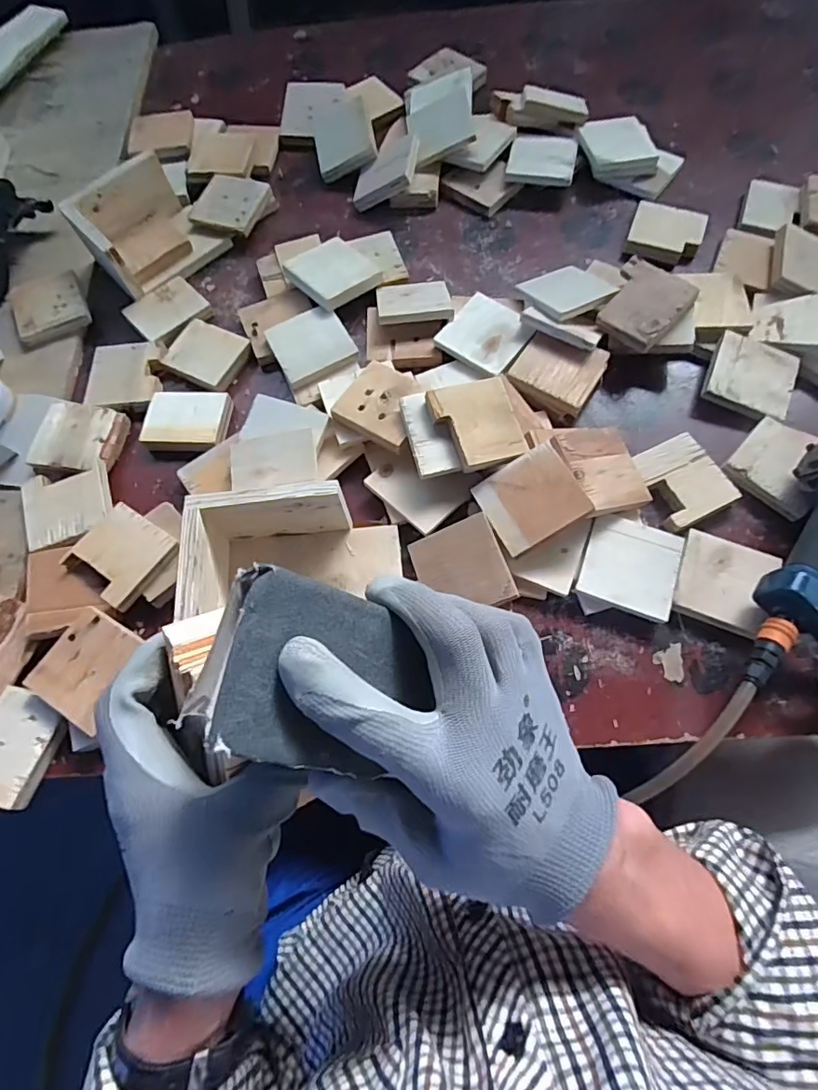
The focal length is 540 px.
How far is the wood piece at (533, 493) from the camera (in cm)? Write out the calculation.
Opposite edges: (489, 524), (573, 473)
Real size: about 9.6 cm
Apparent size = sqrt((573 - 489)^2 + (524 - 473)^2) = 98 px
Distance = focal length * real size / apparent size = 540 * 9.6 / 98 = 52.9 cm
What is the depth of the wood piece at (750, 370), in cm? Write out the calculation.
Opposite edges: (709, 362), (792, 393)
Real size: about 10.0 cm
Apparent size = sqrt((792 - 709)^2 + (393 - 362)^2) = 89 px
Distance = focal length * real size / apparent size = 540 * 10.0 / 89 = 60.7 cm
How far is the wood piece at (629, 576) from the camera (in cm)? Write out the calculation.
Opposite edges: (637, 517), (620, 610)
Real size: about 9.3 cm
Apparent size = sqrt((637 - 620)^2 + (610 - 517)^2) = 95 px
Distance = focal length * real size / apparent size = 540 * 9.3 / 95 = 52.9 cm
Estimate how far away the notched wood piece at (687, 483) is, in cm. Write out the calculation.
Opposite edges: (667, 440), (707, 518)
Real size: about 9.3 cm
Apparent size = sqrt((707 - 667)^2 + (518 - 440)^2) = 88 px
Distance = focal length * real size / apparent size = 540 * 9.3 / 88 = 57.1 cm
